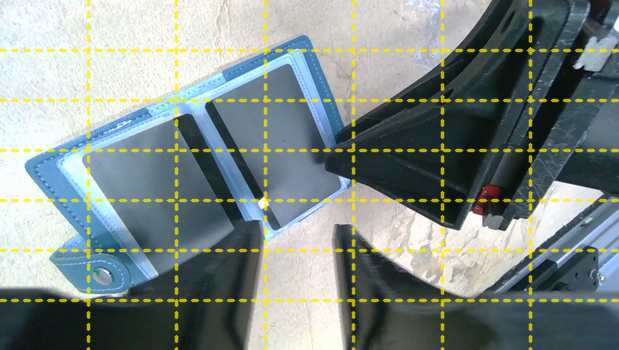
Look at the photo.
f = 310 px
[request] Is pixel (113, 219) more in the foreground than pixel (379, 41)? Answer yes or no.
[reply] yes
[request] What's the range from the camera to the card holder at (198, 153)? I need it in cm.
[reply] 16.6 cm
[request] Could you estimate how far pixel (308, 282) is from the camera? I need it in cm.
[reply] 22.7 cm
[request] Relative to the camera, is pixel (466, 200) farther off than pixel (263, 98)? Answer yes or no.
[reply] no
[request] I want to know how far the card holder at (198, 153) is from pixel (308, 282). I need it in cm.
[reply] 12.2 cm
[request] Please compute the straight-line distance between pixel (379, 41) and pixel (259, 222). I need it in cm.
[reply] 14.7 cm
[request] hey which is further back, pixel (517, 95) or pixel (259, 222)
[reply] pixel (259, 222)
